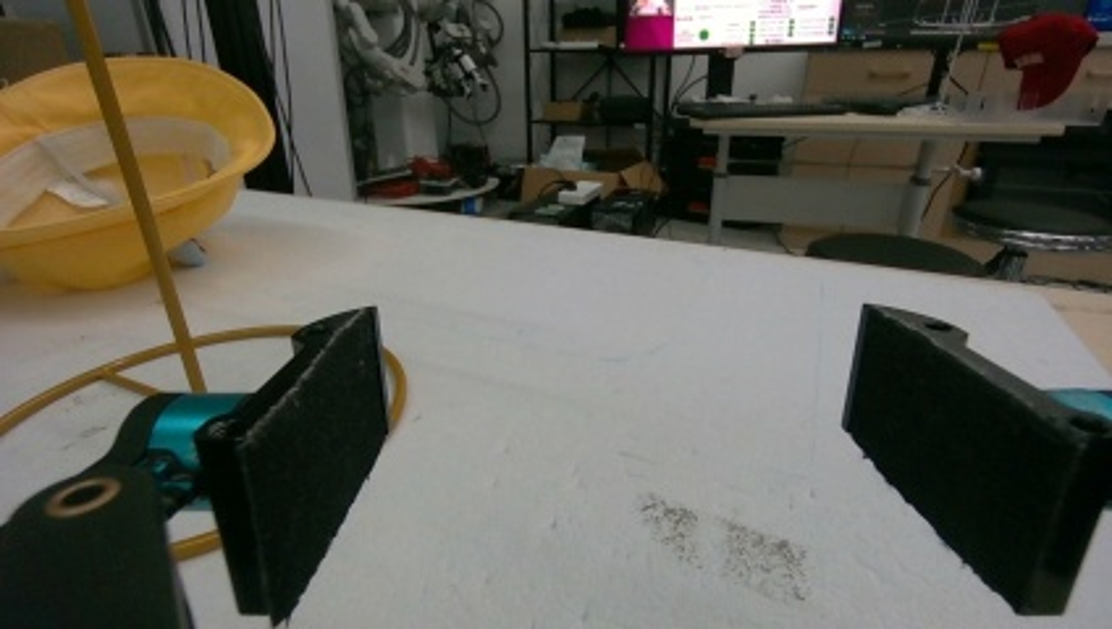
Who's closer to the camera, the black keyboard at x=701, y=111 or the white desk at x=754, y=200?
The black keyboard.

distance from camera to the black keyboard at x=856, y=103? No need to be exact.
About 150 cm.

